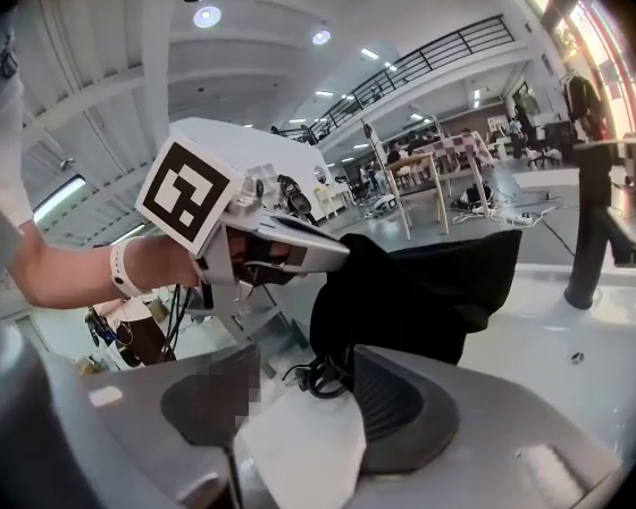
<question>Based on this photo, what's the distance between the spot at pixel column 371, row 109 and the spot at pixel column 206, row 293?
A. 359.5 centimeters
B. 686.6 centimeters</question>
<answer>B</answer>
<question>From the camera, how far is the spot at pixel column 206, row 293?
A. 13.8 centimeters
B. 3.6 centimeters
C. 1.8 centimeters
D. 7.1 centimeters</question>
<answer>A</answer>
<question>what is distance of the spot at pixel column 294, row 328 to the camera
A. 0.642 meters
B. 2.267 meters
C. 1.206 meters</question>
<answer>C</answer>
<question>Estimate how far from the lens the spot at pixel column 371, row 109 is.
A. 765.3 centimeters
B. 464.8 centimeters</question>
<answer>B</answer>
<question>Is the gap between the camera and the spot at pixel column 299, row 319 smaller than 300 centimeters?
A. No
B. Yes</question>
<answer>B</answer>
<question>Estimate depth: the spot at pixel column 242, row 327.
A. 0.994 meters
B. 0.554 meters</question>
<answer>A</answer>
